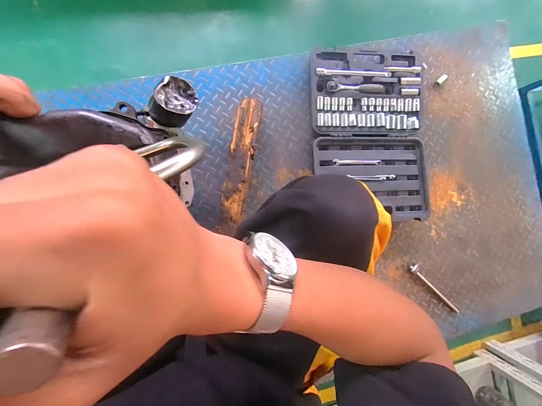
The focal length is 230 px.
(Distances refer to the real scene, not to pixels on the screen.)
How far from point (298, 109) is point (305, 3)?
1.129 m

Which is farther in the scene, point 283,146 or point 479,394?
point 479,394

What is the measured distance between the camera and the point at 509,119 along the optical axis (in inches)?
32.67

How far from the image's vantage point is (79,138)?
1.182 ft

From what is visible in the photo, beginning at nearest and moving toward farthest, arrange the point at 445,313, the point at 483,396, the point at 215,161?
the point at 215,161 → the point at 445,313 → the point at 483,396

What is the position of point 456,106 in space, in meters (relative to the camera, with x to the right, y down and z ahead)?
(0.643, -0.334, 0.805)

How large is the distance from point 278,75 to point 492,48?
75.0cm

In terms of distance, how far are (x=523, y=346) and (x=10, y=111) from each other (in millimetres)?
2395

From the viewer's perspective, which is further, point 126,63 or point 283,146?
point 126,63

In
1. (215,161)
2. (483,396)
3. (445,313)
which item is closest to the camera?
(215,161)

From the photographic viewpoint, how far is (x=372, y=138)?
0.751 m

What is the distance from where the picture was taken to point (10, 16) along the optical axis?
1298 millimetres

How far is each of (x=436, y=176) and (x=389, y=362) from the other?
824 mm

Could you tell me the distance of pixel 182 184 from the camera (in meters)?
0.443

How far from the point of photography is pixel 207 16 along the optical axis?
146.8 centimetres

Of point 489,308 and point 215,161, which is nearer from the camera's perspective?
point 215,161

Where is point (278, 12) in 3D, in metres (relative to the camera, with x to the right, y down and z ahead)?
(0.047, -1.173, 1.427)

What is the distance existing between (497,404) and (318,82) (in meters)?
2.020

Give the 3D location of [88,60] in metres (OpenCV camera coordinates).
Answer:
(-1.161, -0.904, 1.473)

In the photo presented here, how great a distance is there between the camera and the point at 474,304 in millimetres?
810

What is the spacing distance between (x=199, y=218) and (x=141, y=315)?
688 millimetres

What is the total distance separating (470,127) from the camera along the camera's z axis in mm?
845

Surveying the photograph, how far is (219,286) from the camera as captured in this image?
0.120 metres
